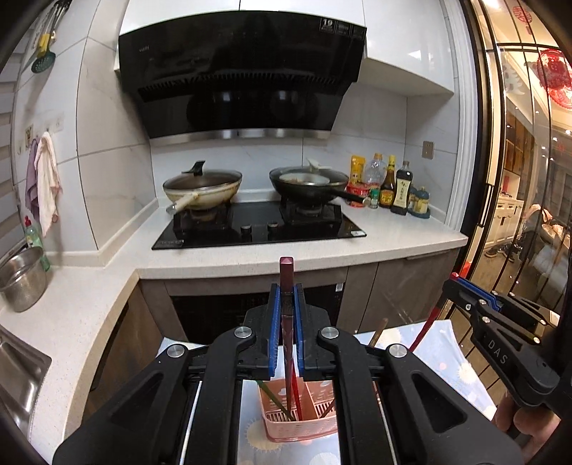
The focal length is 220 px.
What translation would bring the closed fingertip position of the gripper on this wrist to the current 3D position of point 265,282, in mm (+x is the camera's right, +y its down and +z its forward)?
(-64, 118, 527)

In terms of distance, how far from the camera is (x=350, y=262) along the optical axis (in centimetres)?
67.2

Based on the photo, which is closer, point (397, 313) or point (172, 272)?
point (172, 272)

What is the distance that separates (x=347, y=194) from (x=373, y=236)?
233 mm

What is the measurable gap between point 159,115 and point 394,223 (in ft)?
3.788

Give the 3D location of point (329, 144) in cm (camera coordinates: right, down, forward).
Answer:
(22.5, -46.4, 108.8)

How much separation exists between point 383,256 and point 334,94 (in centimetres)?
69.9

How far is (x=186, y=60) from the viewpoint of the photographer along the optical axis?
0.520 metres

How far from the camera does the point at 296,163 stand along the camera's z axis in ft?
3.614

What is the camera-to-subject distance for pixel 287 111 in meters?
0.878

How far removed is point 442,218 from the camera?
91.6 cm

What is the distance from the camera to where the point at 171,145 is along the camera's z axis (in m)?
0.939

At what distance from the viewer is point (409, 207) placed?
1033 mm

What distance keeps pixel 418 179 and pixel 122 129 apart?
148.8cm

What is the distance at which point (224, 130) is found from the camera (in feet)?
2.992

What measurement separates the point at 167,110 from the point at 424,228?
4.113 ft

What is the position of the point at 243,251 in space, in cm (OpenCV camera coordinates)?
(-13.0, 6.0, 66.2)

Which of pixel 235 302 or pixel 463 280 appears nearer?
pixel 463 280

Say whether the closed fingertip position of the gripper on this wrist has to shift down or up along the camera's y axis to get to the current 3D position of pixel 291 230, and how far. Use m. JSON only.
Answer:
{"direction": "up", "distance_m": 0.043}

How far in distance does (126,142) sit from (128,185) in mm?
181

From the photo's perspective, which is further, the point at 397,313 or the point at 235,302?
the point at 397,313

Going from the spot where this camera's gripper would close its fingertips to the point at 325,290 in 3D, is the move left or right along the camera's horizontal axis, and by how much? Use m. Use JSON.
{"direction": "right", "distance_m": 0.134}

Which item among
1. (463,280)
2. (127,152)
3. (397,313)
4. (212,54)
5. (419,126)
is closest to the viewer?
(463,280)

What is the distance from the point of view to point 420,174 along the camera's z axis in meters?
1.059

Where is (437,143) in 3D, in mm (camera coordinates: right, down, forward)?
(785, -461, 884)

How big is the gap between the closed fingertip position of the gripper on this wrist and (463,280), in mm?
164

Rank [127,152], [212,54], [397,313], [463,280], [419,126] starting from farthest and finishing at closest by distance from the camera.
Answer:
[419,126] → [397,313] → [127,152] → [212,54] → [463,280]
